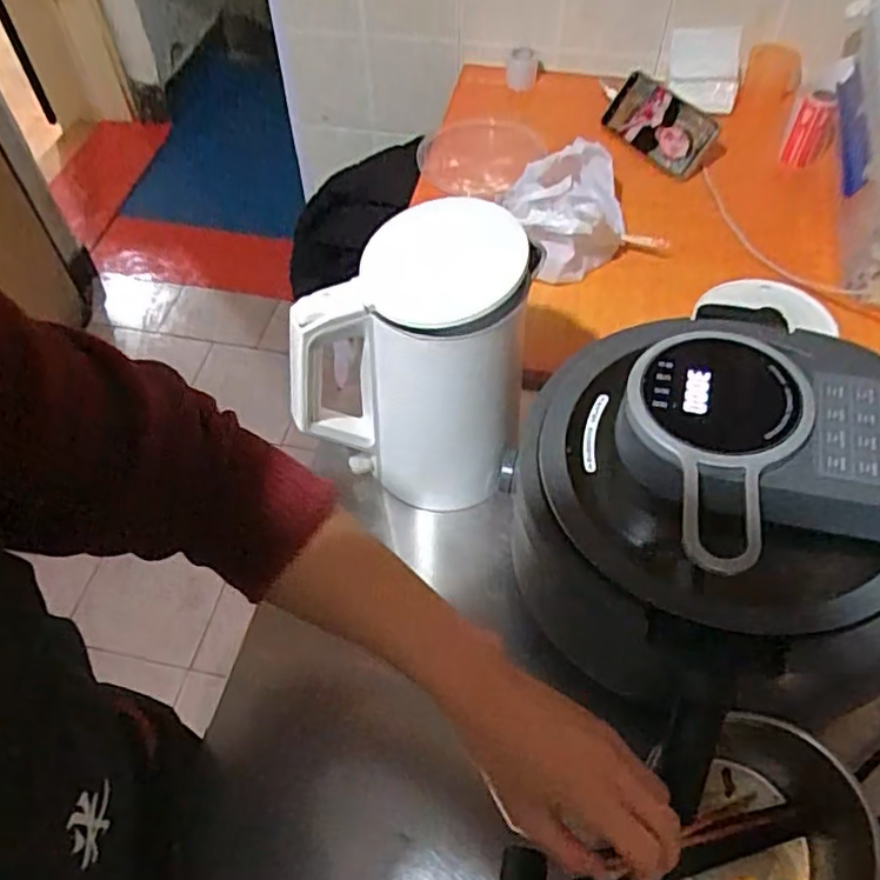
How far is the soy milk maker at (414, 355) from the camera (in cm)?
60.1
